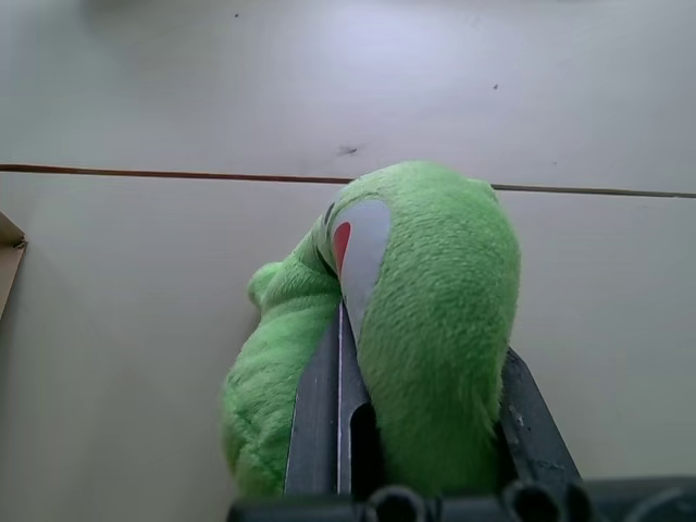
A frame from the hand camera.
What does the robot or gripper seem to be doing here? It seems to be picking up or holding a soft toy with its jaws.
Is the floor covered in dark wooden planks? No, it's pale tiles.
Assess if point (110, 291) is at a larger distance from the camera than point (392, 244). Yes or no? yes
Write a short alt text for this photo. A fuzzy green plush toy is held between dark gripper jaws above a pale tiled floor.
